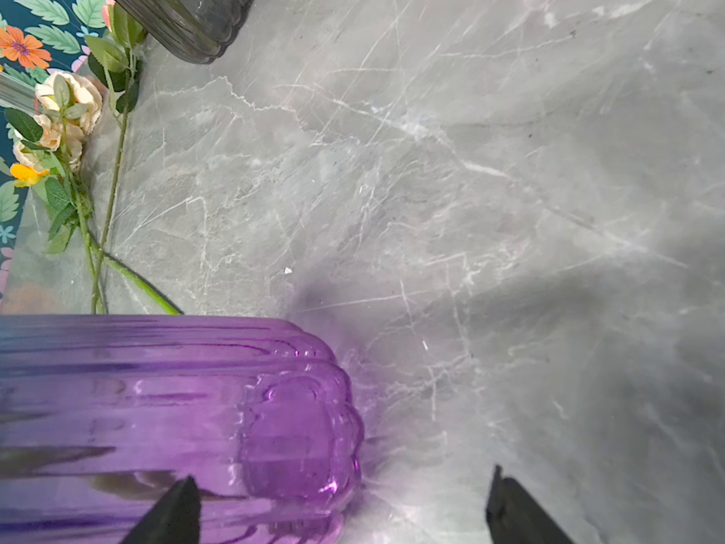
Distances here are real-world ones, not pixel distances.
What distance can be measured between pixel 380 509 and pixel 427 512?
0.86 inches

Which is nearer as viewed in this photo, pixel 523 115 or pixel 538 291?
pixel 538 291

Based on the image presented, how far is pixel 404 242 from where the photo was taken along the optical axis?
19.9 centimetres

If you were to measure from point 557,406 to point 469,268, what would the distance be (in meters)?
0.058

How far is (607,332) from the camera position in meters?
0.144

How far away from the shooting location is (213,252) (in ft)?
0.966

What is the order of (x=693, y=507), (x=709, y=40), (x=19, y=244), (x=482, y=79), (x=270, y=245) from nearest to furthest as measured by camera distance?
1. (x=693, y=507)
2. (x=709, y=40)
3. (x=482, y=79)
4. (x=270, y=245)
5. (x=19, y=244)

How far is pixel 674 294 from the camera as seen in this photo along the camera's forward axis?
0.137m

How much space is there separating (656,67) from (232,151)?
0.258 meters

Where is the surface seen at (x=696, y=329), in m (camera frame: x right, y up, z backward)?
(0.099, -0.016, -0.132)

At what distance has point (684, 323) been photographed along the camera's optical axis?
0.133 metres

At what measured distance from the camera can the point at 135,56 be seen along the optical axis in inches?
18.73

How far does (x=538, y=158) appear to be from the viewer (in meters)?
0.172

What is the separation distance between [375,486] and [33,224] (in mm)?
712

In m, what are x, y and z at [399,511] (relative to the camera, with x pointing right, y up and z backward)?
(0.014, -0.090, -0.170)

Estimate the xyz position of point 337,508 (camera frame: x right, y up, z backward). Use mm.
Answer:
(-10, -83, -157)

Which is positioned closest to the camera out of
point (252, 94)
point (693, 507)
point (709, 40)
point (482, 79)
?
point (693, 507)

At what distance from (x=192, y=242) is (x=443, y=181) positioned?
210mm

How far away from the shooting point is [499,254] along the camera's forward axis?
0.172 m

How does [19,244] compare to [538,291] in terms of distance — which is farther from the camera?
[19,244]

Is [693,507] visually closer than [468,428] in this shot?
Yes

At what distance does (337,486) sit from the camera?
6.16 inches

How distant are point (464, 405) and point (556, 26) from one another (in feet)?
0.501
